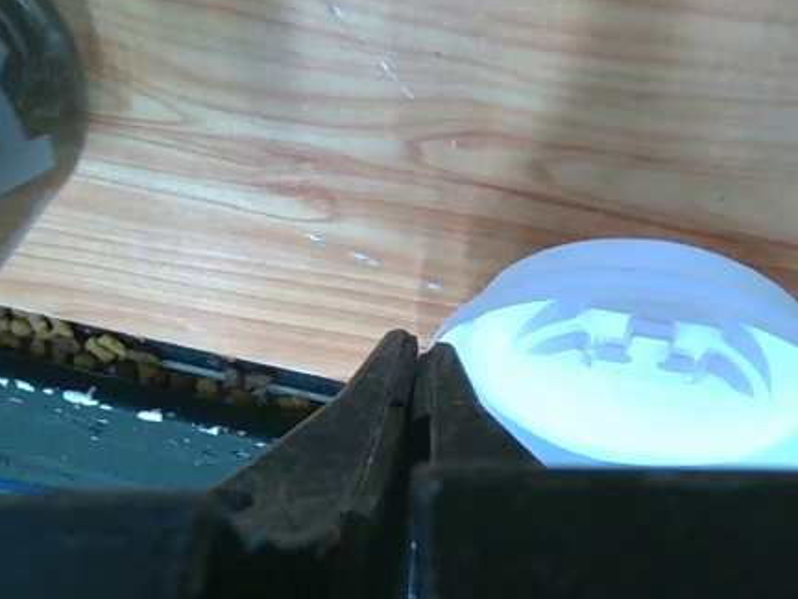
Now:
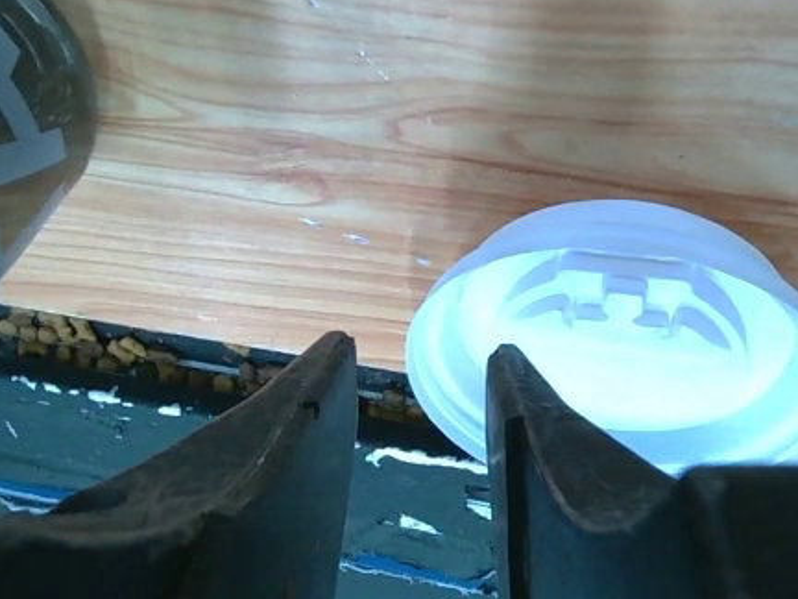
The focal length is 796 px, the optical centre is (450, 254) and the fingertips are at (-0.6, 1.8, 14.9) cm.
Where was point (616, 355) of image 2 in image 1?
[634, 395]
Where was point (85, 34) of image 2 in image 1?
[78, 26]
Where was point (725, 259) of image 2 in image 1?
[757, 307]
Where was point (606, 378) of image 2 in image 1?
[623, 415]
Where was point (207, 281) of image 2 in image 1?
[198, 291]
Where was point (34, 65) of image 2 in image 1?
[21, 62]
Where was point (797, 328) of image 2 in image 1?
out of view
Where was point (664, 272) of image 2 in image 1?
[692, 316]
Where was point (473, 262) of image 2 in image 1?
[490, 292]
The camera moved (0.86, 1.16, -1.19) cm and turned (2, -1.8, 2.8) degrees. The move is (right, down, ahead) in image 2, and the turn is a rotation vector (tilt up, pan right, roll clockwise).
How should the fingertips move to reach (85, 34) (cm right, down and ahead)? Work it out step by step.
In image 1: (78, 26)
Lens distortion: small
Corrected for the turn = (78, 26) rotated by (-2, 1.8, -2.8) degrees = (101, 76)
Disparity in y = 76 - 34 = 42 px
Pixels from centre = 76 - 254 = -178 px
Depth = (focal length · move down - pixels from centre · move ahead) / disparity = (796 · 1.16 - (-178) · (-1.19)) / 42 = (923.36 - 211.82) / 42 = 711.54 / 42 = 16.9 cm
Right of the camera = (x - centre x) · depth / focal length = (85 - 450) · 16.9 / 796 = -7.7 cm
Down from the camera = (y - centre y) · depth / focal length = (34 - 254) · 16.9 / 796 = -4.7 cm
Offset = (right, down, depth) - fingertips = (-7.7, -4.7, 16.9) - (-0.6, 1.8, 14.9) = (-7.1, -6.5, 2.0) cm
Would closing now pinch that exact spot? no
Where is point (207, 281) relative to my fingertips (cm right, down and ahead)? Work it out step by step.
In image 1: (198, 291)
Lens distortion: small
Corrected for the turn = (198, 291) rotated by (-2, 1.8, -2.8) degrees = (227, 330)
Disparity in y = 330 - 281 = 49 px
Pixels from centre = 330 - 254 = 76 px
Depth = (focal length · move down - pixels from centre · move ahead) / disparity = (796 · 1.16 - 76 · (-1.19)) / 49 = (923.36 - (-90.44)) / 49 = 1013.8 / 49 = 20.7 cm
Right of the camera = (x - centre x) · depth / focal length = (207 - 450) · 20.7 / 796 = -6.3 cm
Down from the camera = (y - centre y) · depth / focal length = (281 - 254) · 20.7 / 796 = 0.7 cm
Offset = (right, down, depth) - fingertips = (-6.3, 0.7, 20.7) - (-0.6, 1.8, 14.9) = (-5.7, -1.1, 5.8) cm
Would closing now pinch that exact spot? no
